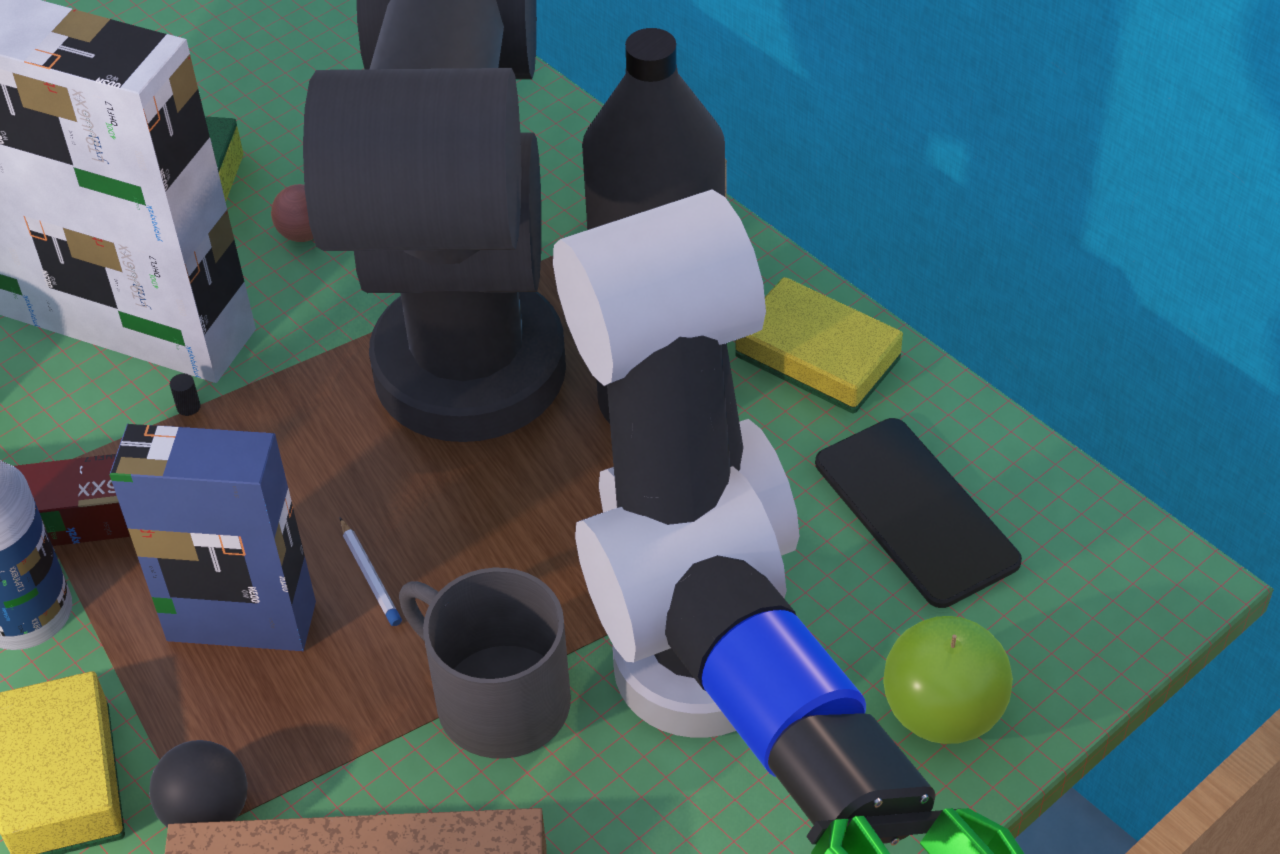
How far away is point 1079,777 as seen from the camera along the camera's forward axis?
1.293 metres

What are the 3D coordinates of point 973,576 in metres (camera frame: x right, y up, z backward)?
(0.214, -0.096, -1.355)

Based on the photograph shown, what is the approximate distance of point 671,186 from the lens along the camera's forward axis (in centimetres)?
126.7

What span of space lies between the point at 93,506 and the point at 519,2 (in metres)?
0.433

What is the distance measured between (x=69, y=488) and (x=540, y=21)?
881mm

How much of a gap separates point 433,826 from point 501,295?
37.0 cm

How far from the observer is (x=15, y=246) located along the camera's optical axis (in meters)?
1.465

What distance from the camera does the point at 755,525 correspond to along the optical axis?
1.110 m

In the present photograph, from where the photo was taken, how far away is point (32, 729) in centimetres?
126.3

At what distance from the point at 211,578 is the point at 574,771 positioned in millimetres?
251

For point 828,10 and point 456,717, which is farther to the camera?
point 828,10

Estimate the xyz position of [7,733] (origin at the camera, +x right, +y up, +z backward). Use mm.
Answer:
(-378, -183, -1262)

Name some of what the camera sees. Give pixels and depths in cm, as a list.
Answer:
- sponge (822, 345): 146.2 cm
- box (215, 535): 125.3 cm

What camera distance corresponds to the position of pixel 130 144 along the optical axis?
4.357 ft

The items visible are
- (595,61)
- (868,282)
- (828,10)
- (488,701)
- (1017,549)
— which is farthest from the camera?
(595,61)

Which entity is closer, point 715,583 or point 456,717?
point 715,583

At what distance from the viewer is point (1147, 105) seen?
58.93 inches

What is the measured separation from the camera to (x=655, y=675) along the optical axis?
1279 mm
